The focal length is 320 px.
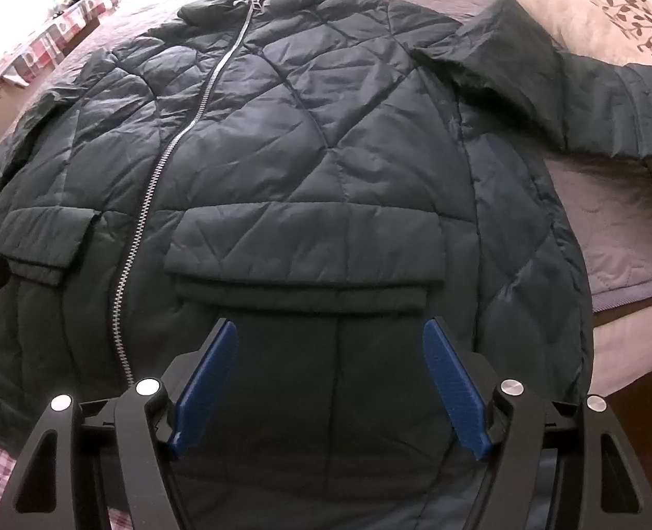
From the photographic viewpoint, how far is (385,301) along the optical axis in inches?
5.87

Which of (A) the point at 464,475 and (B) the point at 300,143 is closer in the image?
(A) the point at 464,475

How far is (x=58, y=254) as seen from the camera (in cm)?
15.1

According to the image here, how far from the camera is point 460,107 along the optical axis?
21.6cm

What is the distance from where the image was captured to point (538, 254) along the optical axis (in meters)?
0.157

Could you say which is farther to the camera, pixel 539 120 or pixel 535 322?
pixel 539 120

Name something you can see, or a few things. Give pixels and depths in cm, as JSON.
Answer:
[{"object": "dark green quilted jacket", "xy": [309, 153], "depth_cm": 18.7}]

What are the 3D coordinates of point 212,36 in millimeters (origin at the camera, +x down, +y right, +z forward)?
(-275, -140, 298)

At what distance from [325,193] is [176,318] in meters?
0.104

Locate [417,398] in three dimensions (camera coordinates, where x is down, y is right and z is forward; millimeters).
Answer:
(66, 45, 144)

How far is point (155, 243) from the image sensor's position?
0.532 ft

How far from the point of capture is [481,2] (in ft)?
1.212

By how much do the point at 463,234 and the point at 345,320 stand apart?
81 millimetres

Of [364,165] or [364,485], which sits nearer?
[364,485]

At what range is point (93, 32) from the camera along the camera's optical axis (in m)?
0.516

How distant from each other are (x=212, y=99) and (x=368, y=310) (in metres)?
0.215

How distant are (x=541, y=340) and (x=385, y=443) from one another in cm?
9.9

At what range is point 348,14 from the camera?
0.292 meters
